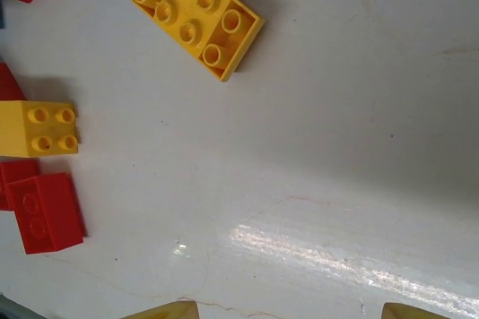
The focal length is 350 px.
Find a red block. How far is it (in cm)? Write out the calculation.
Location: (45, 211)
Edge pixels: (37, 175), (57, 250)
Size in the image = sqrt((57 - 37)^2 + (250 - 175)^2) = 78 px
True size: about 4.7 cm
Depth = focal length * true size / size in the image = 350 * 4.7 / 78 = 21.1 cm
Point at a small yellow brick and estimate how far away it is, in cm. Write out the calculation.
Location: (38, 128)
Edge pixels: (39, 101), (39, 157)
Size in the image = 157 - 101 = 56 px
True size: about 3.2 cm
Depth = focal length * true size / size in the image = 350 * 3.2 / 56 = 20.0 cm
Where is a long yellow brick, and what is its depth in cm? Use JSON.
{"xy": [197, 23], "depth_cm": 15.5}
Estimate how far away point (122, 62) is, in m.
0.20
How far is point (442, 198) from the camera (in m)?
0.15
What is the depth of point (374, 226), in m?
0.16
